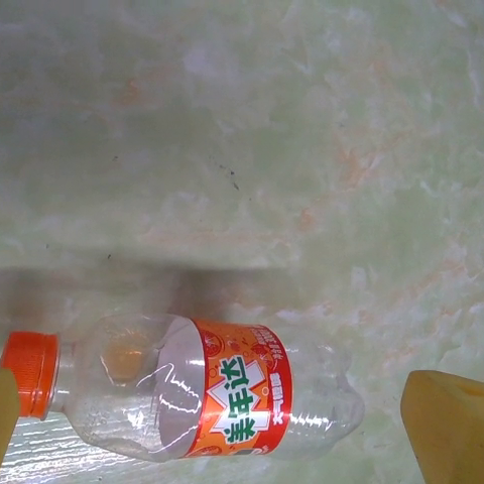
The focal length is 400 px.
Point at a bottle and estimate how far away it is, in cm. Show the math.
Location: (162, 387)
Opposite edges: (181, 317), (181, 457)
Size in pixels = 457 - 317 = 140 px
True size ≈ 5.4 cm
Distance from the camera = focal length · true size / size in pixels = 400 · 5.4 / 140 = 15.4 cm
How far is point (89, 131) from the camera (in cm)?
18.6
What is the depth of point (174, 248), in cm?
20.4
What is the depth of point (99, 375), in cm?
14.4
